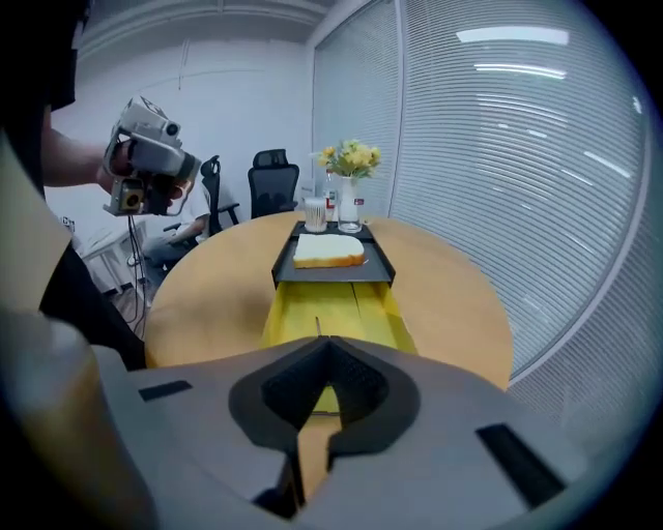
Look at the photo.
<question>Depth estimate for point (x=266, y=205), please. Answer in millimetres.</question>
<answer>1383 millimetres</answer>
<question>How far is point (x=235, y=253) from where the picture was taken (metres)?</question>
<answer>0.442 metres</answer>
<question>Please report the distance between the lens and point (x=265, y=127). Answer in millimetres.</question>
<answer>1263 millimetres</answer>
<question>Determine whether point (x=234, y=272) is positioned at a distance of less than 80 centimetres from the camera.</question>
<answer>yes</answer>
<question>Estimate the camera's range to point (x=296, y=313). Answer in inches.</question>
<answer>10.5 inches</answer>
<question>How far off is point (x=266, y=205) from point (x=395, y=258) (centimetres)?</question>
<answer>134.4 centimetres</answer>
